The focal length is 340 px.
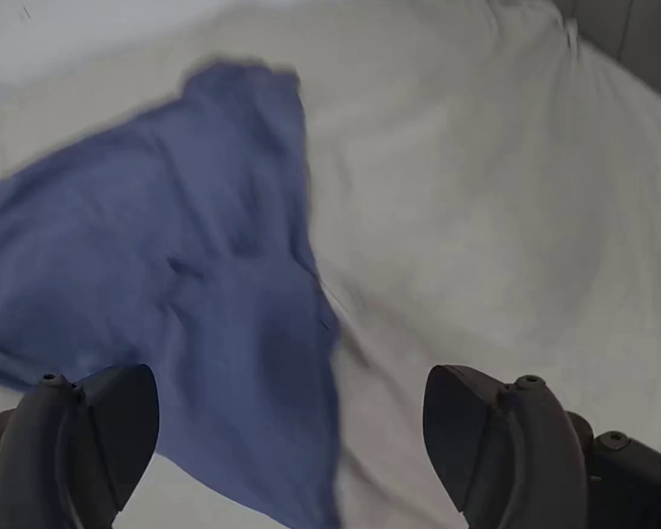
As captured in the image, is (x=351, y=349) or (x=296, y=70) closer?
(x=351, y=349)

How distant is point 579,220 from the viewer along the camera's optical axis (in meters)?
0.301

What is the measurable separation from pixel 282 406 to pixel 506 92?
0.503 metres

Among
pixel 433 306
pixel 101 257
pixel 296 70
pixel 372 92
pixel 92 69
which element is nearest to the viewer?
pixel 433 306

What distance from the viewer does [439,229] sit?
1.047 feet

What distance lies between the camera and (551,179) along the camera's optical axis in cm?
33.5

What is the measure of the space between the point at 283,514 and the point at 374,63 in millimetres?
618

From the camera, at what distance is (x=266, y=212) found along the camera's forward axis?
0.341m

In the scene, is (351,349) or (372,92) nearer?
(351,349)

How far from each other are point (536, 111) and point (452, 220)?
25.4cm

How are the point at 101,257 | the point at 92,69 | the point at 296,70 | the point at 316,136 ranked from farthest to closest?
the point at 92,69 > the point at 296,70 > the point at 316,136 > the point at 101,257

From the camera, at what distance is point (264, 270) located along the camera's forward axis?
31.0cm

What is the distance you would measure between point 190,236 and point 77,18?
1113 mm

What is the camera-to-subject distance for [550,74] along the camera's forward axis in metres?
0.453

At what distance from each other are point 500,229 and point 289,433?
0.259 m

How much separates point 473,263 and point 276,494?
0.244m

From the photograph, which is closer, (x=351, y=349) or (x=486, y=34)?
(x=351, y=349)

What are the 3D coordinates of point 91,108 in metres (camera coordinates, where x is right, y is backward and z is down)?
(-0.507, -0.558, -0.320)

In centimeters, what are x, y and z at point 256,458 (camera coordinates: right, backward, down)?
(-4.9, -22.5, 14.3)

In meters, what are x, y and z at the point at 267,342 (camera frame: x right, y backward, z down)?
(-0.049, -0.272, 0.063)

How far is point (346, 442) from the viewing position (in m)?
0.229

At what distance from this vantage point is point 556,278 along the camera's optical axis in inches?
10.82

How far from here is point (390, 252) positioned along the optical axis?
31.1 cm
